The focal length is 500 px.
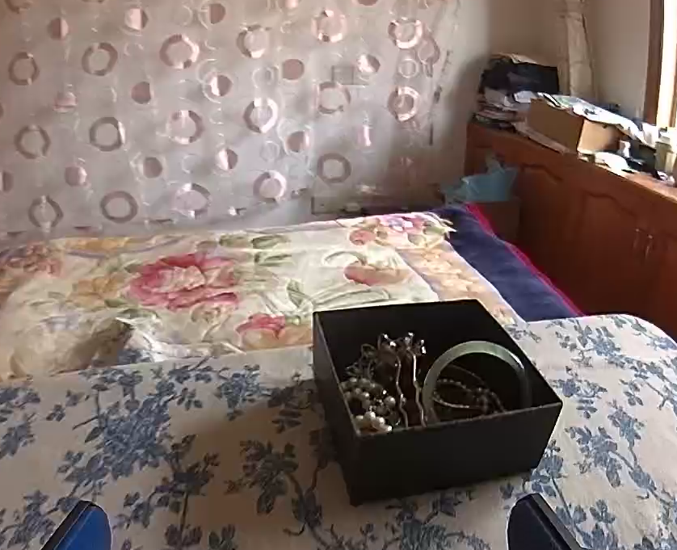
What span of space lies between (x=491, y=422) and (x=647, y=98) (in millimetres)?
2026

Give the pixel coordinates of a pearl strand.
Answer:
(370, 401)

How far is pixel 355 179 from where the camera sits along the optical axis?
2.23 meters

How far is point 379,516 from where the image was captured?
10.06 inches

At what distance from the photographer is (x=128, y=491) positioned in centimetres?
26.1

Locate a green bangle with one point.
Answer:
[477, 371]

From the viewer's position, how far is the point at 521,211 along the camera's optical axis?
6.504 feet

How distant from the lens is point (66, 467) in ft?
0.90

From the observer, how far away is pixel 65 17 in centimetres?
158.2

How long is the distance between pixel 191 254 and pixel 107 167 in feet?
3.00

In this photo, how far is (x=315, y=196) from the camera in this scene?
87.89 inches

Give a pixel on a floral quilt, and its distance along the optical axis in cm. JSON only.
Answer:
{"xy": [231, 282], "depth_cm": 115.6}

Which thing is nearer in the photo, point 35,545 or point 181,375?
point 35,545

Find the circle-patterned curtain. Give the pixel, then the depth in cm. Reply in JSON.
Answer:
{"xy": [182, 80], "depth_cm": 185.3}

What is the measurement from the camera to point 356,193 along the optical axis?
2.25m

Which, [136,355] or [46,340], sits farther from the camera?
[46,340]

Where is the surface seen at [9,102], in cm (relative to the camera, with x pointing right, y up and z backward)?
(-131.3, 77.9, -163.5)

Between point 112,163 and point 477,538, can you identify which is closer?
point 477,538

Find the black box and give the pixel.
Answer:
(433,395)

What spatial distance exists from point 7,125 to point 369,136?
61.31 inches

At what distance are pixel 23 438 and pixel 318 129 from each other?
1.97m

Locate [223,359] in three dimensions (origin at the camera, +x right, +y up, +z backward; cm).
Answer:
(-9.3, -6.7, -38.8)
